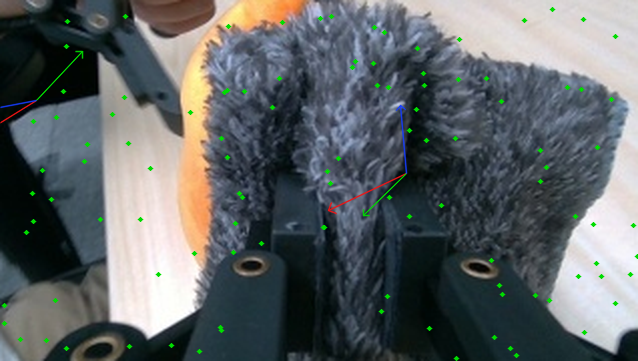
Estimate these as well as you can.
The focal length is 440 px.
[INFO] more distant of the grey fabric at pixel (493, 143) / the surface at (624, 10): the surface at (624, 10)
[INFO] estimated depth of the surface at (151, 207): 273 millimetres
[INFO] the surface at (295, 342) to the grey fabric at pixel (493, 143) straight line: 57 millimetres
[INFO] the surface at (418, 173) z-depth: 94 millimetres
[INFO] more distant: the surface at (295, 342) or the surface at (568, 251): the surface at (568, 251)
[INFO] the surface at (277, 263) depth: 67 millimetres
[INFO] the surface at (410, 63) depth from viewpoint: 81 millimetres
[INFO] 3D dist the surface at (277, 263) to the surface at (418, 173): 41 millimetres
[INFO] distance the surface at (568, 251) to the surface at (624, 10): 215 millimetres
